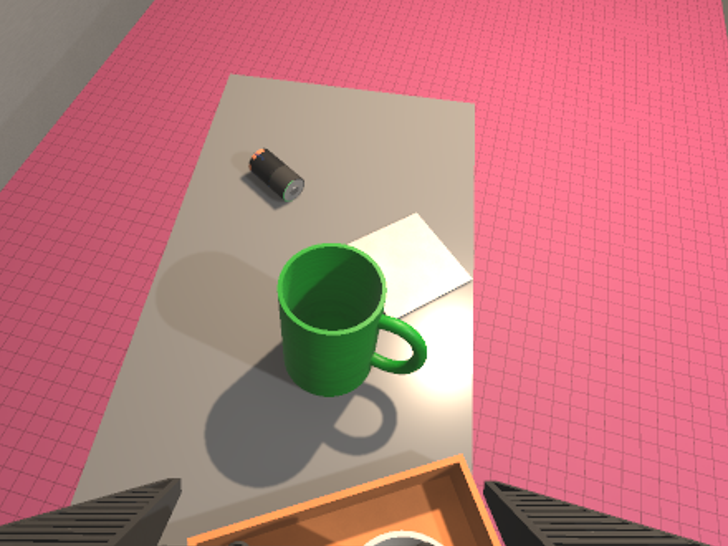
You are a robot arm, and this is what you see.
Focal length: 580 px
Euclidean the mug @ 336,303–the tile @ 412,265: 88 mm
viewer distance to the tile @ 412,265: 501 mm
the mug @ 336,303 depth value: 447 mm
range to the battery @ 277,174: 520 mm
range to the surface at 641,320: 492 mm
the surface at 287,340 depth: 388 mm
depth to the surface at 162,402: 418 mm
